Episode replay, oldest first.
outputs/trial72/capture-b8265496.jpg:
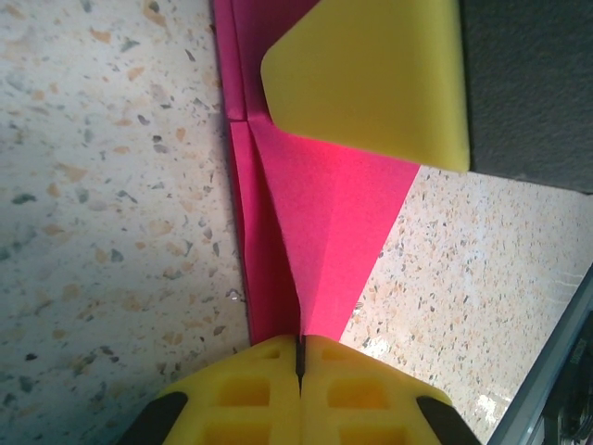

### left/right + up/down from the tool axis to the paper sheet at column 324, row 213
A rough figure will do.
Right: 0 inches and up: 1 inch

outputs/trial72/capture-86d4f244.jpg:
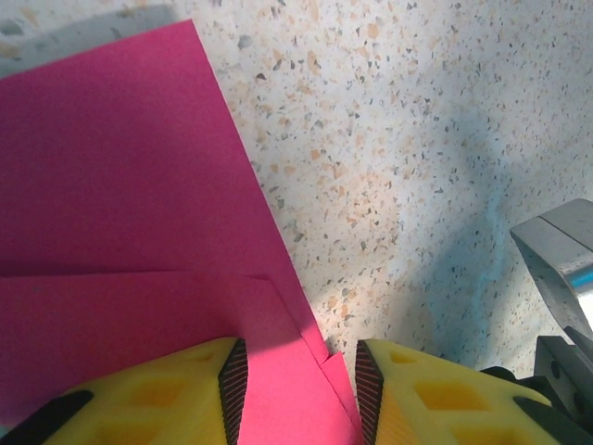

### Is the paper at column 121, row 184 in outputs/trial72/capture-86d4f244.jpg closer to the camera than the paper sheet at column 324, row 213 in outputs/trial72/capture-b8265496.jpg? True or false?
True

